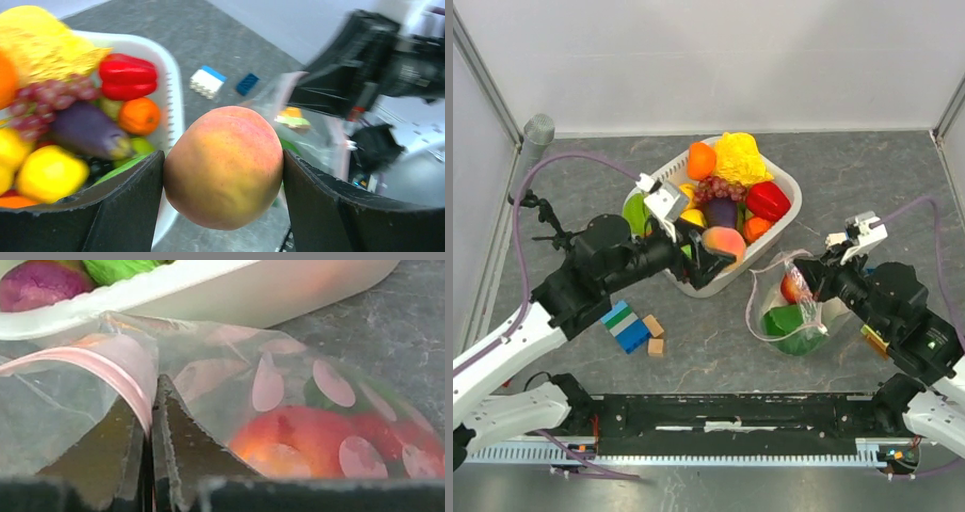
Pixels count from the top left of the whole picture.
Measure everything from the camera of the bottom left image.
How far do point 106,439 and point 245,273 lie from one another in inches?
8.42

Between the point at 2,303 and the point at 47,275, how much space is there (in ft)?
0.117

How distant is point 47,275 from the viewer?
0.318 m

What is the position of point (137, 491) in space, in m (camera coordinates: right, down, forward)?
(-0.013, 0.015, 0.078)

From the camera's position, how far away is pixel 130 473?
0.081 meters

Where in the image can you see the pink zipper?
(5, 363)

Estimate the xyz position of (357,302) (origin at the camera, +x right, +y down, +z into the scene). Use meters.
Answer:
(0.100, -0.064, 0.405)

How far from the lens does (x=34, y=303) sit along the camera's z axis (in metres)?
0.311

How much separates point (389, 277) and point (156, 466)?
0.360 m

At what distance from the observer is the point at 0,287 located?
1.066ft

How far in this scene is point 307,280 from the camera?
1.099 feet

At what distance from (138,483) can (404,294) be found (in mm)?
359

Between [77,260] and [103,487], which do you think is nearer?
[103,487]

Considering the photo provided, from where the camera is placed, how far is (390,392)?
0.370m

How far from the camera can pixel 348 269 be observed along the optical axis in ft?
1.124

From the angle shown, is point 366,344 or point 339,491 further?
point 366,344

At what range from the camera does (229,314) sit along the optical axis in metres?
0.347

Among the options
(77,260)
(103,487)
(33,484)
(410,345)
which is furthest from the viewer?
(410,345)
